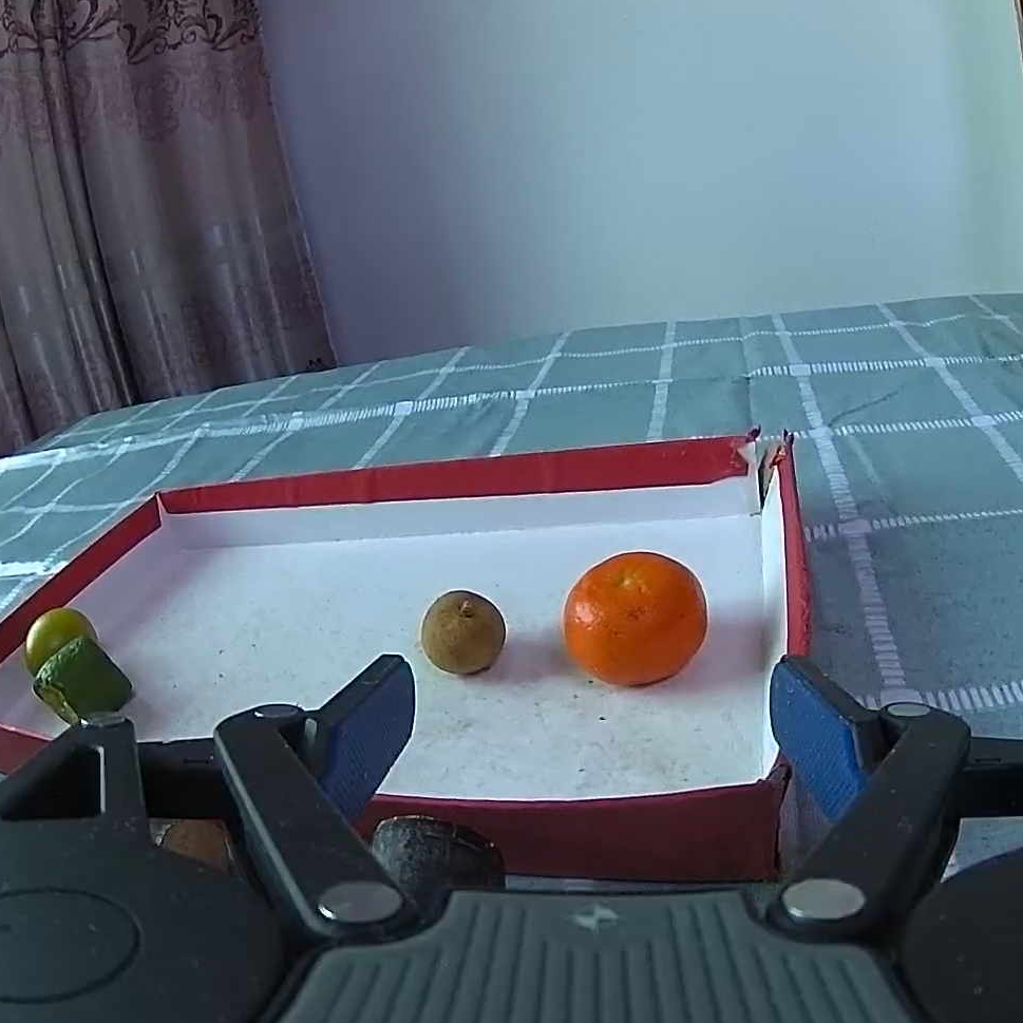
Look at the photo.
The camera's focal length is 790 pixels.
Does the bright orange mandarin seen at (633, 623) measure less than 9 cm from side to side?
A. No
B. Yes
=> B
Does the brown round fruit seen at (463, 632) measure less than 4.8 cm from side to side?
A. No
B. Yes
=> B
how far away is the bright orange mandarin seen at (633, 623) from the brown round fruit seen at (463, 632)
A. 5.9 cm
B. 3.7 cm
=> A
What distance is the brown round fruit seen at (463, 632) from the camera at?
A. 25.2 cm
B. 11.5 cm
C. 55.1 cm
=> A
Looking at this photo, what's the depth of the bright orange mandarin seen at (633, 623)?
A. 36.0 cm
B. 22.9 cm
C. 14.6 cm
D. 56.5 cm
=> B
